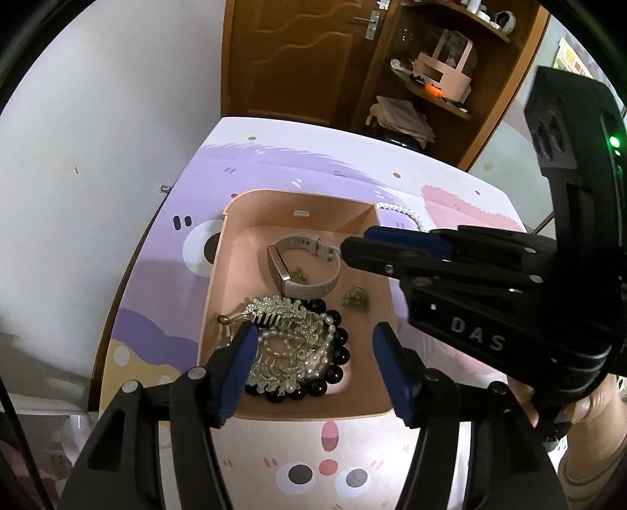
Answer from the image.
distance from camera to the surface at (275, 449)? -> 139mm
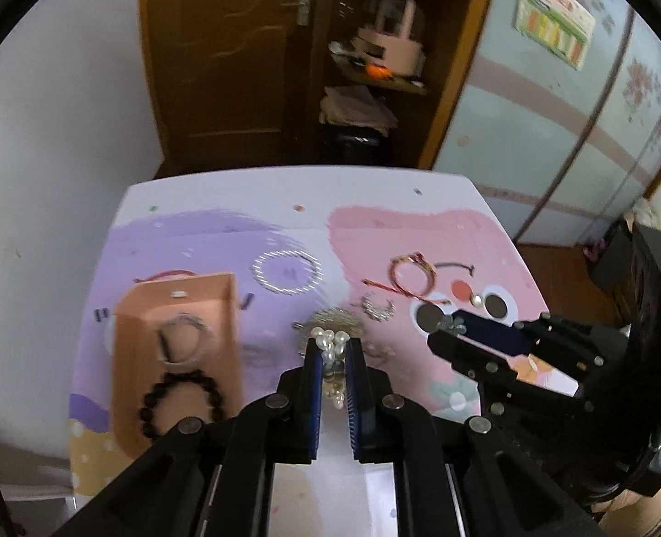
distance from camera to the surface at (237, 453)? -> 55mm
